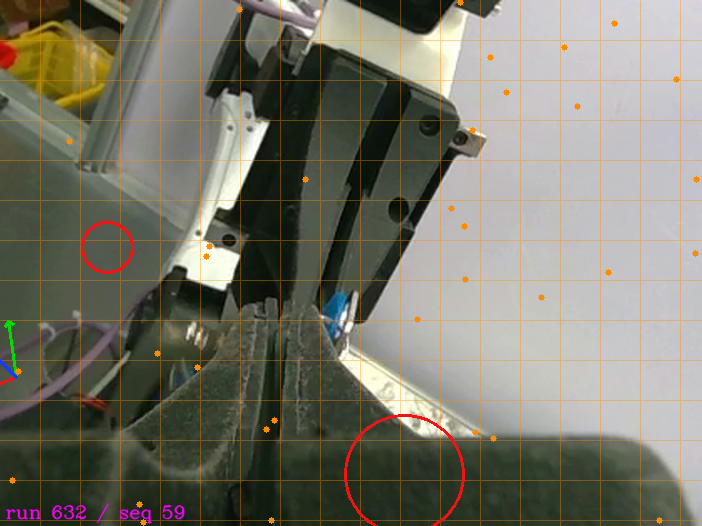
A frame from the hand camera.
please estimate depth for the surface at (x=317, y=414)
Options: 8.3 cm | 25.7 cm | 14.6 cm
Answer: 8.3 cm
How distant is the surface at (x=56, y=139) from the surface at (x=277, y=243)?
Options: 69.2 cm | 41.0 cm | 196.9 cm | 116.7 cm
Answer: 69.2 cm
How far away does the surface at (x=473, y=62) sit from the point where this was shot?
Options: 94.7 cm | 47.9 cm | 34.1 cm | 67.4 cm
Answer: 67.4 cm
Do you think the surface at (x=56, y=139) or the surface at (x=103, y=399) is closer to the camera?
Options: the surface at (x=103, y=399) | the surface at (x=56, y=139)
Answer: the surface at (x=103, y=399)
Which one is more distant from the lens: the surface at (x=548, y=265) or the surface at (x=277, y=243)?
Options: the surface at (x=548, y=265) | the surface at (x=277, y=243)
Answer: the surface at (x=548, y=265)
